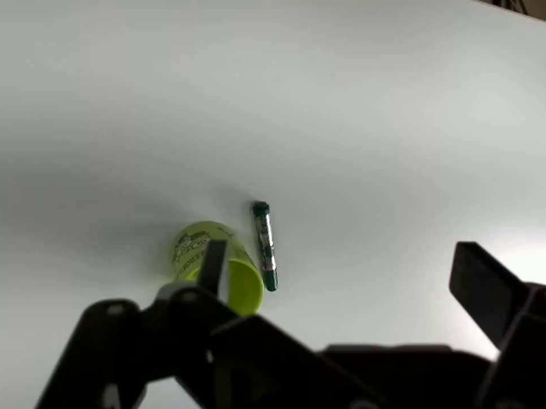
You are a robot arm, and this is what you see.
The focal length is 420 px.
- does the spot at pixel 446,63 sit closer to the lens than the spot at pixel 517,329 does
- No.
- depth from camera for the spot at pixel 136,202
Use mm. Tell me briefly.
- Roughly 442 mm.
- Less than 770 mm between the lens and the spot at pixel 33,112?
- Yes.
- What's the camera's distance to the spot at pixel 371,117 (mm)? Tell me briefly.
- Maybe 491 mm.
- depth from camera for the spot at pixel 154,112
Use mm. Tell me briefly.
- About 415 mm.
